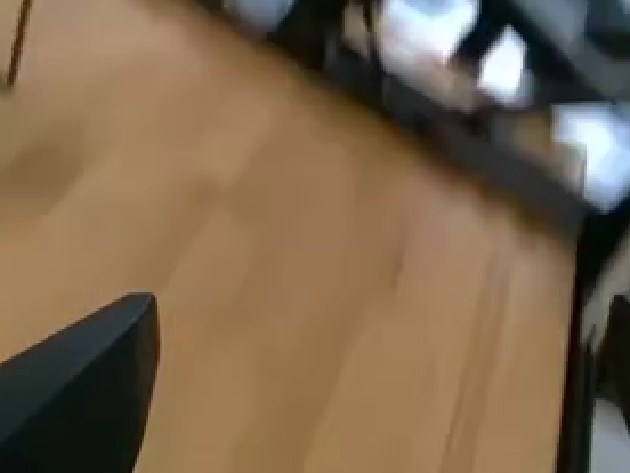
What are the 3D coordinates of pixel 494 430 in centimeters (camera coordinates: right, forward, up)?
(13.8, 58.0, -14.9)

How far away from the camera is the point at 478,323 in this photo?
639 millimetres

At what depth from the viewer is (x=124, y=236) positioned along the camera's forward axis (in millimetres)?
530

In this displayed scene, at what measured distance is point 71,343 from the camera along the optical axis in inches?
3.40

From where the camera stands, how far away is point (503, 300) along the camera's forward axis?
0.670 metres

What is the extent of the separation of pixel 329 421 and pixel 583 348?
11.10 inches

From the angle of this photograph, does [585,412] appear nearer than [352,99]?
Yes

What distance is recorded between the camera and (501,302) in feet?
2.185

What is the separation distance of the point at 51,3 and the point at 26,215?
228 millimetres

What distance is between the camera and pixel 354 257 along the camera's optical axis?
24.33 inches

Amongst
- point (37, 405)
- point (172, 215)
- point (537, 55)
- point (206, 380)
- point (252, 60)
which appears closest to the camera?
point (37, 405)

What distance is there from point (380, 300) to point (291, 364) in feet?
0.353

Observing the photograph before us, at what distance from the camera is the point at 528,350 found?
2.128 feet

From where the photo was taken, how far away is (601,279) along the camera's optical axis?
0.705 m

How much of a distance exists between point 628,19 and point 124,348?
98.0 centimetres

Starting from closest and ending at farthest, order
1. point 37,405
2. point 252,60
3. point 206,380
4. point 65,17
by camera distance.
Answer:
point 37,405
point 206,380
point 65,17
point 252,60

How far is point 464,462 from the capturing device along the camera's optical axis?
552 mm

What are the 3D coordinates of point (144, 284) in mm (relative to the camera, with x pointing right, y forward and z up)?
(-118, 516, -33)

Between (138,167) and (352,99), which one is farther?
(352,99)

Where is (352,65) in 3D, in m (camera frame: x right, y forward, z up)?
(0.038, 0.740, 0.174)

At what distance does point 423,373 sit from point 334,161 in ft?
0.687

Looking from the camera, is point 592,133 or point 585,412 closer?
point 585,412

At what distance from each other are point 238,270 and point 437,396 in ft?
0.590
